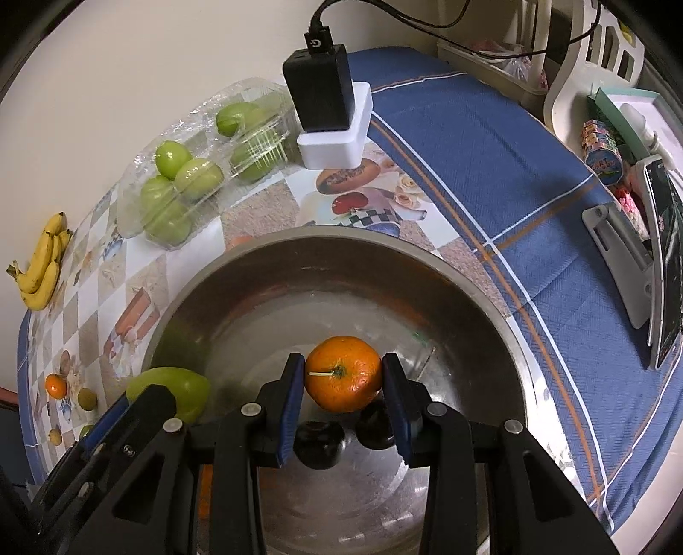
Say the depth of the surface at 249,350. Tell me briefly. Its depth is about 15.7 cm.
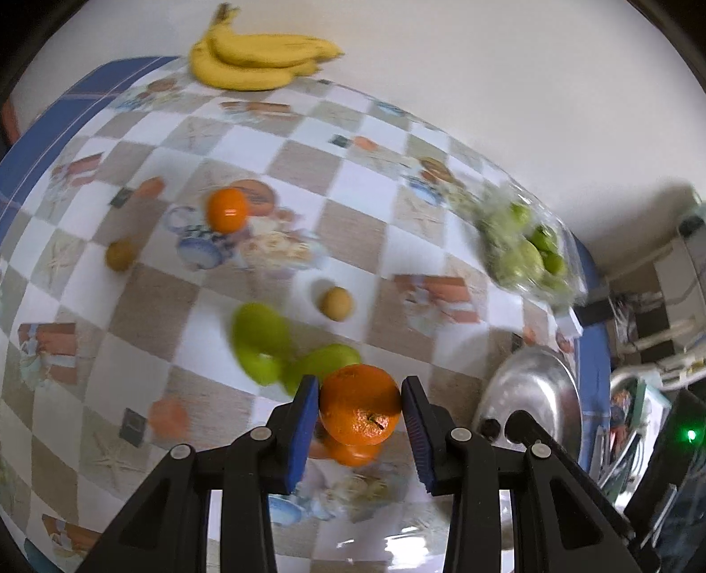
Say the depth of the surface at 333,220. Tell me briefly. Its depth is about 24.3 cm.
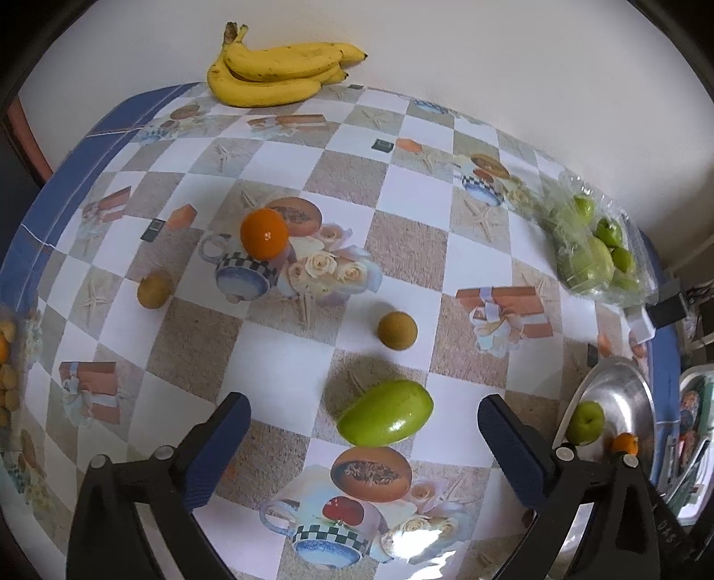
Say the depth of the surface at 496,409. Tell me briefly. Its depth is about 9.0 cm.
